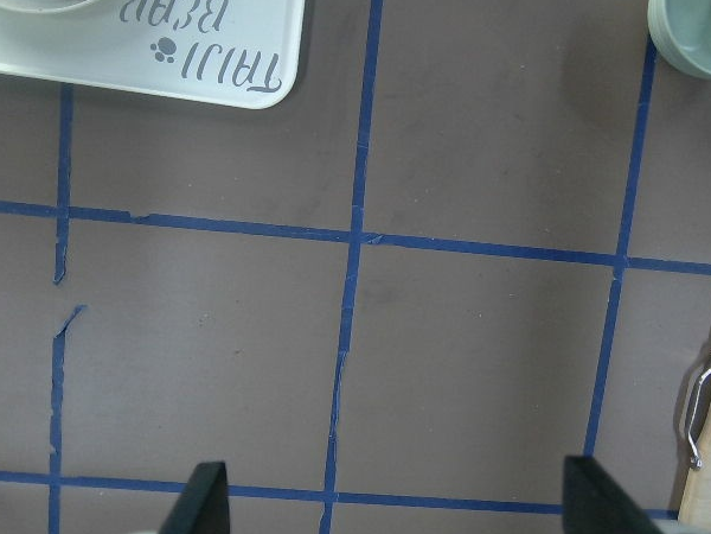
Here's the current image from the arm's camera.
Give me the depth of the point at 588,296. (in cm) 50.1 centimetres
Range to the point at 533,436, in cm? 51.6 centimetres
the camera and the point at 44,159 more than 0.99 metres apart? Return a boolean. false
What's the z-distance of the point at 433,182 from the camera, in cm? 47.9 centimetres
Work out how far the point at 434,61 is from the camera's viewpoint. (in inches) 18.4 inches
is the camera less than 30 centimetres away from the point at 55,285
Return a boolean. false
